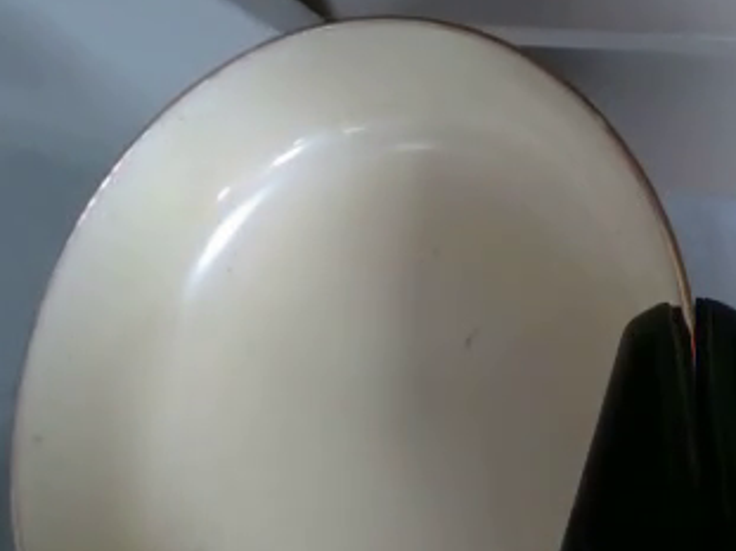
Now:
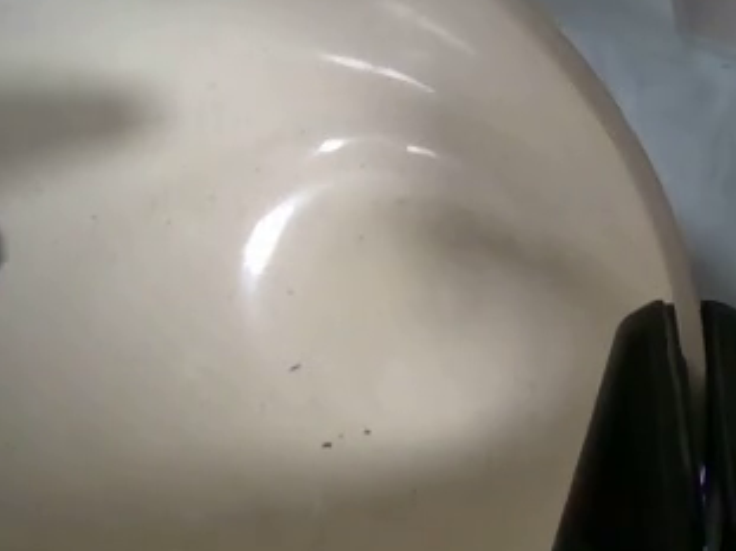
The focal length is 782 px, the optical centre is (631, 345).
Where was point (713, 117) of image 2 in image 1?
hidden
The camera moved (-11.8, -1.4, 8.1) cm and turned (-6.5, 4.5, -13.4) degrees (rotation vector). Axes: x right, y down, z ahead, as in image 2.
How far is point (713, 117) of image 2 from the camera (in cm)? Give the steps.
Match in image 1: hidden, so can't triangulate
Depth ≈ 65.9 cm
